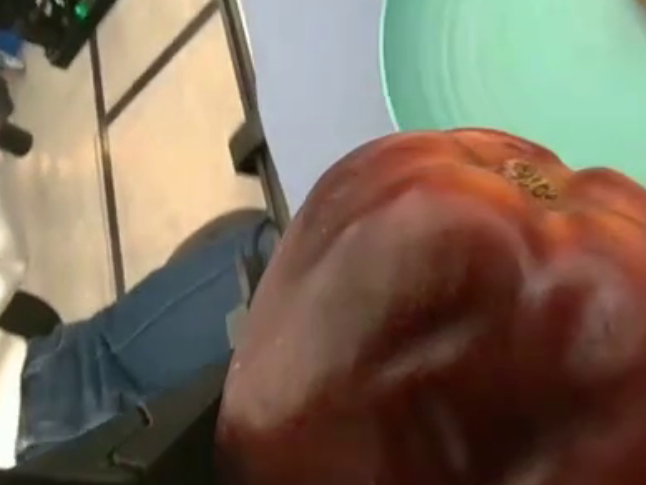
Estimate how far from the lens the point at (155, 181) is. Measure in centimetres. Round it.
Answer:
214 centimetres
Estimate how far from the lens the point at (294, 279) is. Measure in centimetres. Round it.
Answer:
7 centimetres
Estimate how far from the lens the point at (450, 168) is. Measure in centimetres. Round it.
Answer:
7 centimetres
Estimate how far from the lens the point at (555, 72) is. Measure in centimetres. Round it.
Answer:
24 centimetres
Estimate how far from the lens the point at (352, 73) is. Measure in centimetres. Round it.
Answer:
34 centimetres
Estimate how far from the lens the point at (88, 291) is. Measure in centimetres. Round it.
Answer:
244 centimetres
